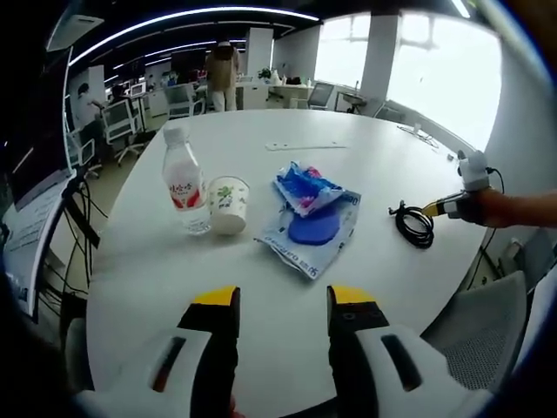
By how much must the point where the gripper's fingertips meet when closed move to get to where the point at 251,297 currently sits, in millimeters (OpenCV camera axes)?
(-39, 65, 88)

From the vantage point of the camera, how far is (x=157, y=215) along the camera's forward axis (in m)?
0.298

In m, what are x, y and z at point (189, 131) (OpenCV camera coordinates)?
(-0.404, -0.324, 0.660)

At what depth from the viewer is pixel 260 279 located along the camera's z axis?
9.22 inches

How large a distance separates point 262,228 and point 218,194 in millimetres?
91

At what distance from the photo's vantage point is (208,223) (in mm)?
275

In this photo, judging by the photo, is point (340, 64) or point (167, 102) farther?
point (340, 64)

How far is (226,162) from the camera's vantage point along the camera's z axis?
46.2 cm

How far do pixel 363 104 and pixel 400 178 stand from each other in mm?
2674

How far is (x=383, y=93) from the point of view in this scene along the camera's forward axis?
7.143 feet

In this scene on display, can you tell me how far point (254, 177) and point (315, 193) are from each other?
0.542ft

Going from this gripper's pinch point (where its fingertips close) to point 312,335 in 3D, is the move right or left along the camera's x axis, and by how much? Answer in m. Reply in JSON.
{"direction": "right", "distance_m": 0.037}

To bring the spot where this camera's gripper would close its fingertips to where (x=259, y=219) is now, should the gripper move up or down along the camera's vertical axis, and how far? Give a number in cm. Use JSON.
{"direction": "up", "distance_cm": 2.9}

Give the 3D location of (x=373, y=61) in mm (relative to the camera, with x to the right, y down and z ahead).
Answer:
(1491, -2424, 2050)

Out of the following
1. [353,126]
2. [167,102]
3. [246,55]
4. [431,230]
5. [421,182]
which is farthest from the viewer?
[246,55]

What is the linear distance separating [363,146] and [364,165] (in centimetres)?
18.9

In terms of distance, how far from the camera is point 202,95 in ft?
7.793

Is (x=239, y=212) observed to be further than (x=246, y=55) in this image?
No

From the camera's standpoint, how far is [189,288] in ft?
0.681

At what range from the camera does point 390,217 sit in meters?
0.351

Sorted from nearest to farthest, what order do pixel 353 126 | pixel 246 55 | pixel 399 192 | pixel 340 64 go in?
1. pixel 399 192
2. pixel 353 126
3. pixel 340 64
4. pixel 246 55

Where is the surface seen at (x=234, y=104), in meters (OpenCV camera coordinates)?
(-0.778, -1.603, 2.490)

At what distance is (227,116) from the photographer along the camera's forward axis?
2.753 feet

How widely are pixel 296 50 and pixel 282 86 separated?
2.817 meters

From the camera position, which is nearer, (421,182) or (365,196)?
(365,196)

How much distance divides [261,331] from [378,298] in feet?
0.549

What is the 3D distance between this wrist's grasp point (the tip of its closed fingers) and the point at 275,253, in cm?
14.5
